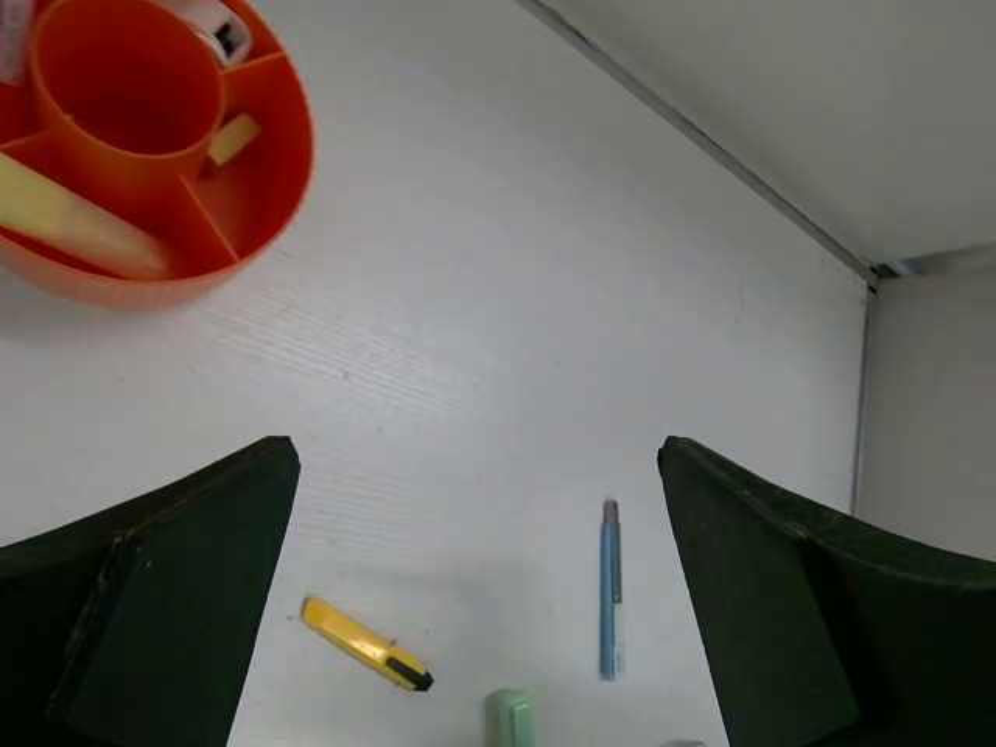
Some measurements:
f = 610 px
Is the left half of the image free of the orange cup?
No
After giving the photo a quarter turn to the left, is the gripper below or above the orange cup?
Above
